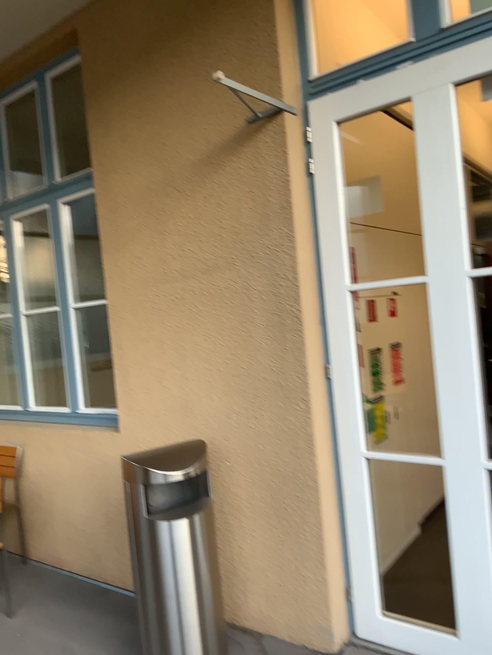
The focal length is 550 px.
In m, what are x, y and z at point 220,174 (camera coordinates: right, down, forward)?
(-0.12, -0.74, 2.75)

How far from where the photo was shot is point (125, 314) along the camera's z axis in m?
3.24

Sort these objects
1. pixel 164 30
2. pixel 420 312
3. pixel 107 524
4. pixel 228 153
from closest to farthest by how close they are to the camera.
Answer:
1. pixel 228 153
2. pixel 164 30
3. pixel 107 524
4. pixel 420 312

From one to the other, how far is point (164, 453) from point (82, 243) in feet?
6.52

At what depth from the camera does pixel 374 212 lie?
3.71 meters

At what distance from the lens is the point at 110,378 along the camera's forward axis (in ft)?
11.7

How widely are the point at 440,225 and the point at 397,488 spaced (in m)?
2.07

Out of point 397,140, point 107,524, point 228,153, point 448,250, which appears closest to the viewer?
point 448,250

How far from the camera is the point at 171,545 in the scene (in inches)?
92.7

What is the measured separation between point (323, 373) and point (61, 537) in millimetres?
2412

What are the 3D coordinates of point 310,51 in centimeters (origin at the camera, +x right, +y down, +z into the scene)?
(32, -131, 266)

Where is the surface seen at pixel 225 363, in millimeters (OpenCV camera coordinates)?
(-100, 222, 2809)

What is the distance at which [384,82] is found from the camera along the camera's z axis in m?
2.36

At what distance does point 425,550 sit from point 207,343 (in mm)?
1995

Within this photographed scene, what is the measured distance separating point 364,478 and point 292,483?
0.36 m

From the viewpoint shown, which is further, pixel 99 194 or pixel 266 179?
pixel 99 194

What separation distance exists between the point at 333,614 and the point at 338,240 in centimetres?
176

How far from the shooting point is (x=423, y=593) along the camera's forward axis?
2953mm

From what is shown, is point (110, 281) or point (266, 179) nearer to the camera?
point (266, 179)

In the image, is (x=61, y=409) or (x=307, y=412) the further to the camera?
(x=61, y=409)

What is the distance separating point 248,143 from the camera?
2639mm

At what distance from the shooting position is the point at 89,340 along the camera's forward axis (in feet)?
12.3

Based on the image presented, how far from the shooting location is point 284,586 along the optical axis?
2682mm
